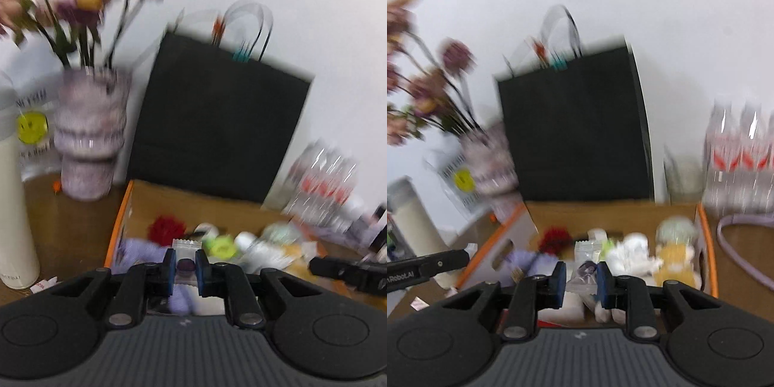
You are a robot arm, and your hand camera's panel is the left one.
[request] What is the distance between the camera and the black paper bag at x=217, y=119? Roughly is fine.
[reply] approximately 34 centimetres
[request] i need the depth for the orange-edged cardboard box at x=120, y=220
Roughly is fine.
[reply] approximately 27 centimetres
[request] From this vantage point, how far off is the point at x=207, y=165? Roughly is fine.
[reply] approximately 37 centimetres
